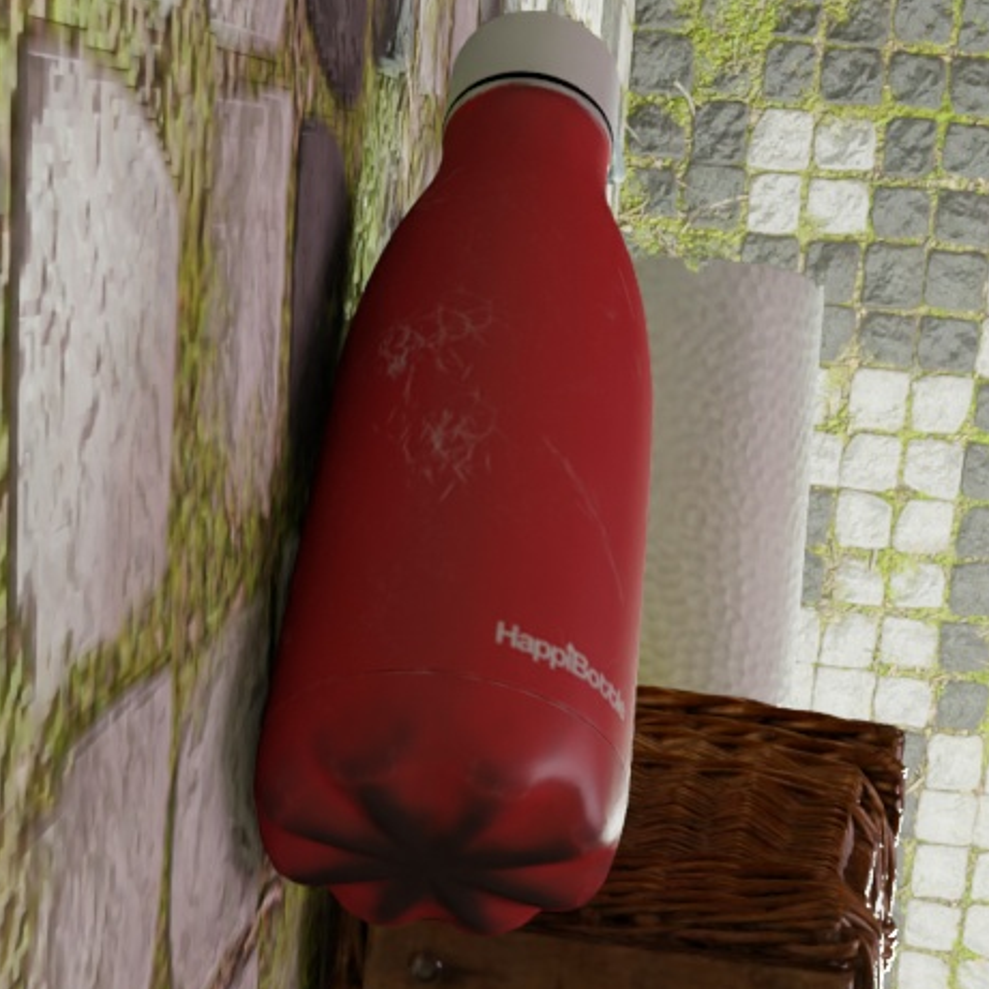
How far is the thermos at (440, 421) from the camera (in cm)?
44.2
